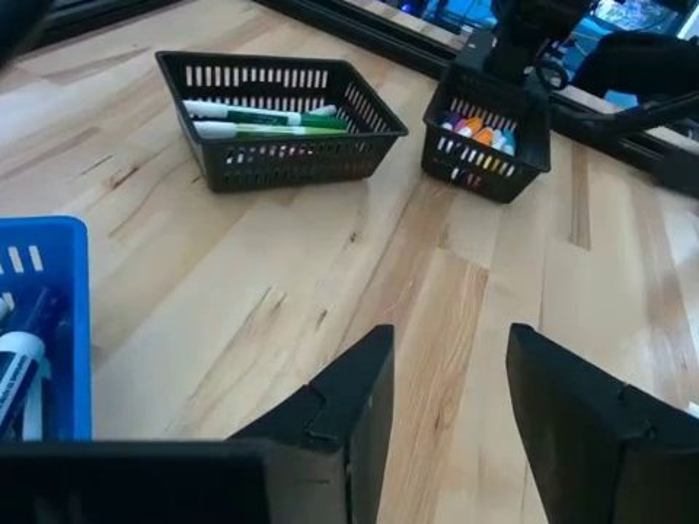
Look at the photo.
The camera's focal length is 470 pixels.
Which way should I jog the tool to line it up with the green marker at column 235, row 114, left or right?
The green marker at column 235, row 114? left.
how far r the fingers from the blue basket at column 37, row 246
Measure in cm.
I estimate 20.2 centimeters.
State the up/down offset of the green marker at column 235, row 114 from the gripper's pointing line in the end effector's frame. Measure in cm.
Jog 4.3 centimeters up.
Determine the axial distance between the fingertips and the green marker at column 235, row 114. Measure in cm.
That'd be 27.0 centimeters.
